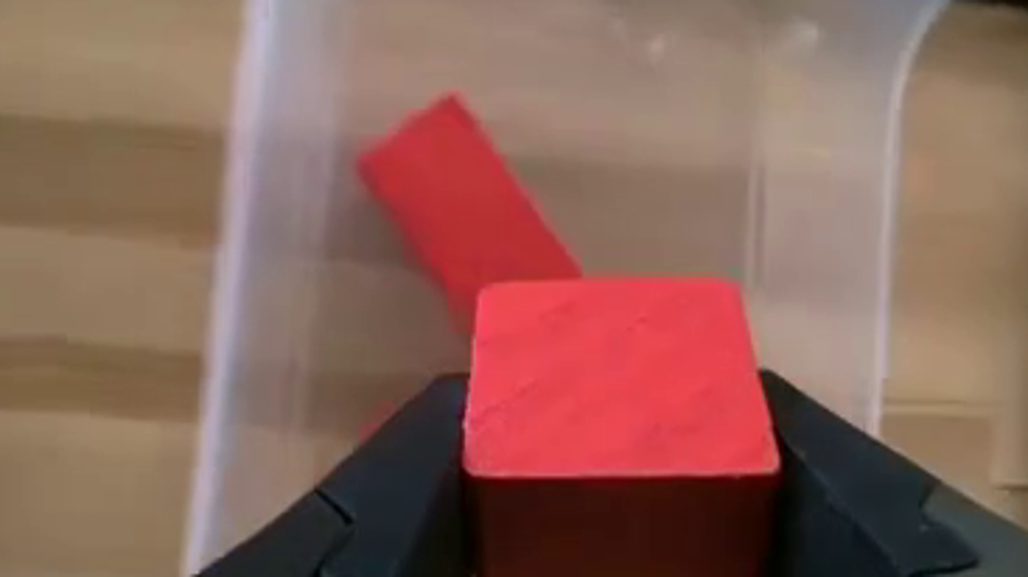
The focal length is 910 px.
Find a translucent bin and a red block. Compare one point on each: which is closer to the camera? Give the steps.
Translucent bin: pixel (670, 15), depth ≈ 25.8 cm
Red block: pixel (620, 452), depth ≈ 8.4 cm
Depths: 8.4 < 25.8
Closer to the camera: red block
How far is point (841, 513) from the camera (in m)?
0.071
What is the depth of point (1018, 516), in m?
0.267
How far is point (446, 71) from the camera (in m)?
0.246
